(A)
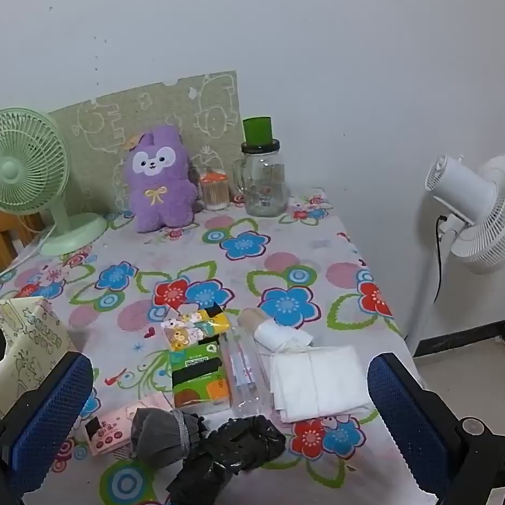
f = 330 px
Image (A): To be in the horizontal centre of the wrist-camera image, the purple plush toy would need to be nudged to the right.
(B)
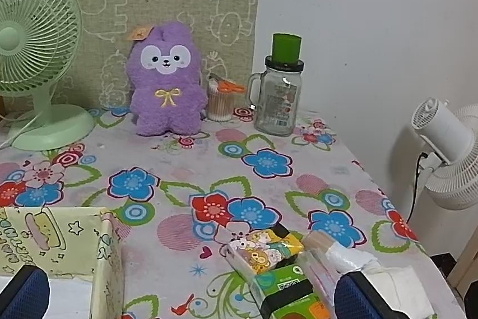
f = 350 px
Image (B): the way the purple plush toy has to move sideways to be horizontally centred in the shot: right.
